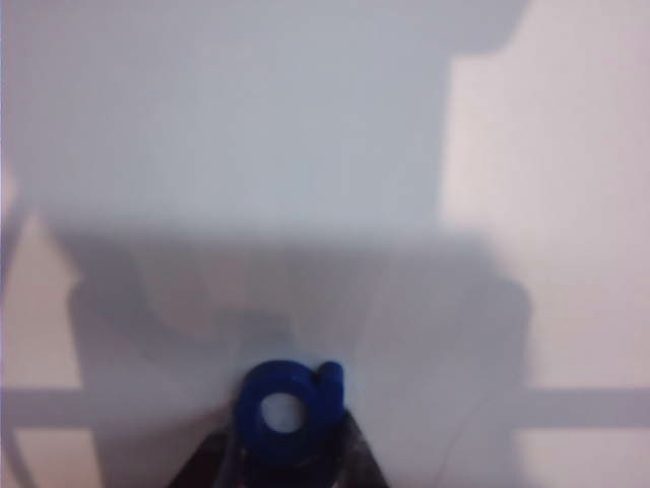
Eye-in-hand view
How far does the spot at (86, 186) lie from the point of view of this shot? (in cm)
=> 8.4
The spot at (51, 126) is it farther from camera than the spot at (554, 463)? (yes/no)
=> no
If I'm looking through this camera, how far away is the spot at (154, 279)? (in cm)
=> 8.9
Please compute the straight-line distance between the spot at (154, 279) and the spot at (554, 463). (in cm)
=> 9.7
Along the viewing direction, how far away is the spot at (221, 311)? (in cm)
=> 9.2
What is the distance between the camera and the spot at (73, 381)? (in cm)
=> 9.7
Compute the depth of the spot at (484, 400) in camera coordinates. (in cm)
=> 10.0
